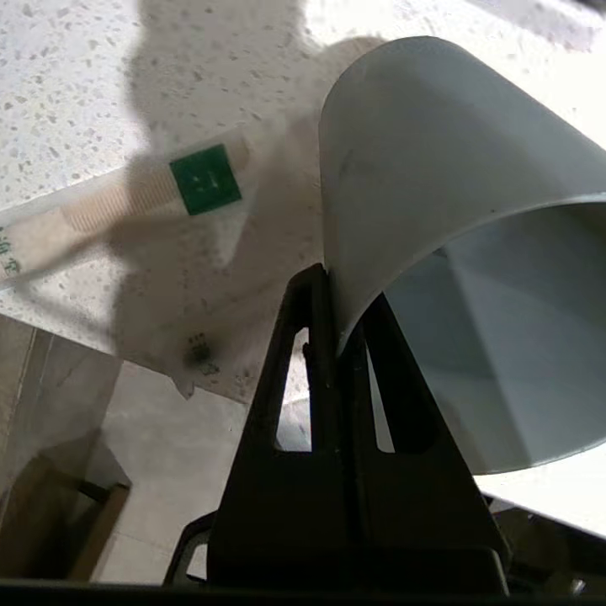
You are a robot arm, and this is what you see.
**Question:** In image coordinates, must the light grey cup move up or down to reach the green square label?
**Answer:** up

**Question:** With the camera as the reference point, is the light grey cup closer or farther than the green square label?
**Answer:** closer

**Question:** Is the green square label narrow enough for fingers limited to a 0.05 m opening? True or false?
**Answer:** True

